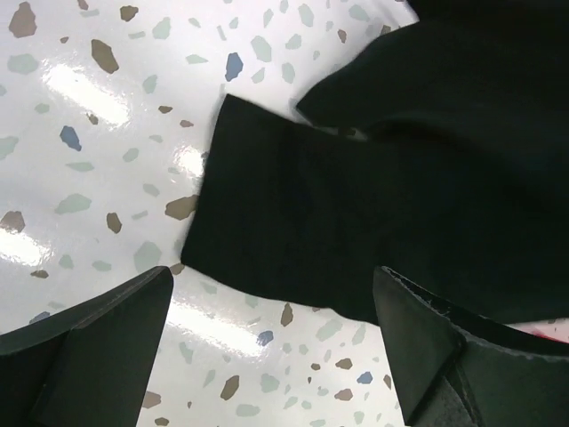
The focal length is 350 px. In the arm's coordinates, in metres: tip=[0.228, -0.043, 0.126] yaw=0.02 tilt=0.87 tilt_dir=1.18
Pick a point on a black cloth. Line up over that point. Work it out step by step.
Black cloth: at (451, 199)
Where the gripper would land: (209, 239)
Offset right in the image ≈ 0.186 m
Offset up in the image ≈ 0.030 m
Image right, in the arm's axes = (cos(yaw), sin(yaw)) = (cos(0.02), sin(0.02)) = (1.000, 0.020)
Image up, in the arm's axes = (-sin(yaw), cos(yaw)) = (-0.020, 1.000)
Move = offset right × image right + offset up × image up = 0.186 × (1.000, 0.020) + 0.030 × (-0.020, 1.000) = (0.185, 0.034) m
Target = tip + move = (0.228, -0.043) + (0.185, 0.034) = (0.413, -0.009) m
Distance to move = √(0.185² + 0.034²) = 0.188 m
Lined up before moving (within 0.02 m)? 0.188 ≥ 0.02, so no
